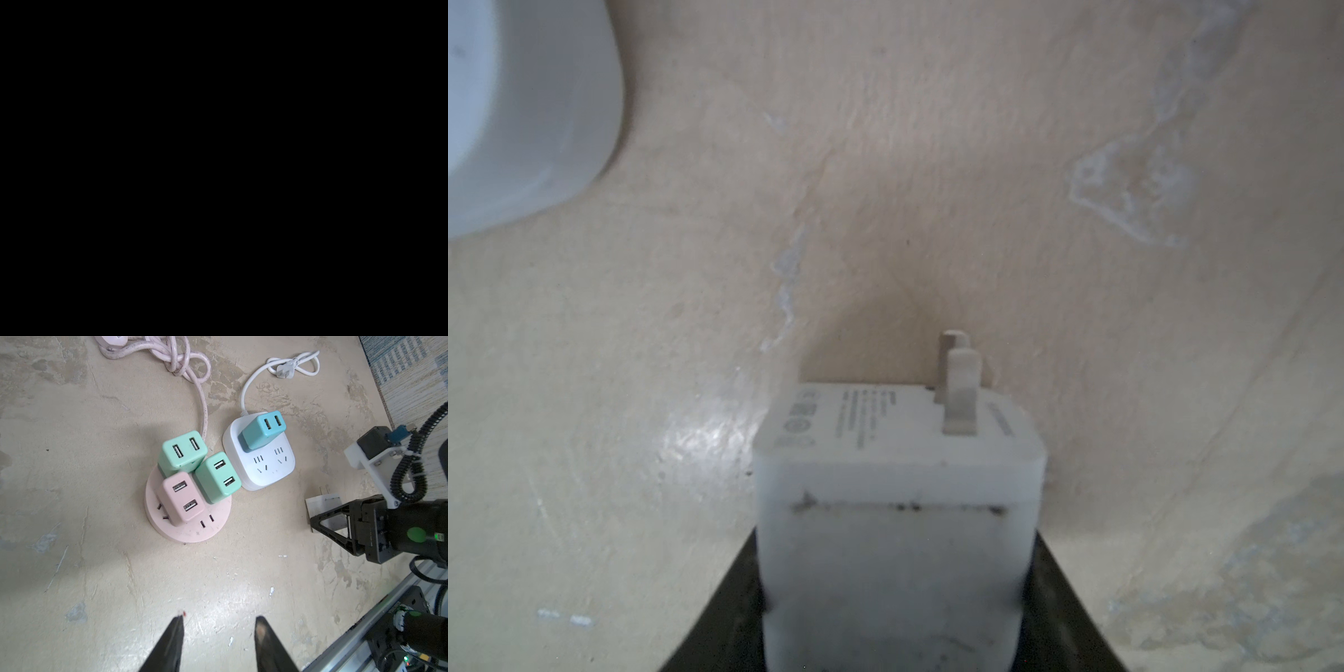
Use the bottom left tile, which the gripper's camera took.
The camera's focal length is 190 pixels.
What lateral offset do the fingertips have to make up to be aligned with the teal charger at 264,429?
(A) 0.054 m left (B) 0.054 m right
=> (B) 0.054 m right
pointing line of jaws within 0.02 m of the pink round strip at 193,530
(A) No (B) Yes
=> (A) No
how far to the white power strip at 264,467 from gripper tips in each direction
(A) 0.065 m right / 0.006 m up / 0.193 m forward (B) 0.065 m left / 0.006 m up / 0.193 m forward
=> (A) 0.065 m right / 0.006 m up / 0.193 m forward
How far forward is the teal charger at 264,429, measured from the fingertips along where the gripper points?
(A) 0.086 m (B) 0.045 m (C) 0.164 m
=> (C) 0.164 m
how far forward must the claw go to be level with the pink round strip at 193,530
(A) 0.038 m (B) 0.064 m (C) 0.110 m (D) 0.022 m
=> (C) 0.110 m
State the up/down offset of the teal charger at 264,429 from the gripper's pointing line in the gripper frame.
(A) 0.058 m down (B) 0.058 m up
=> (B) 0.058 m up
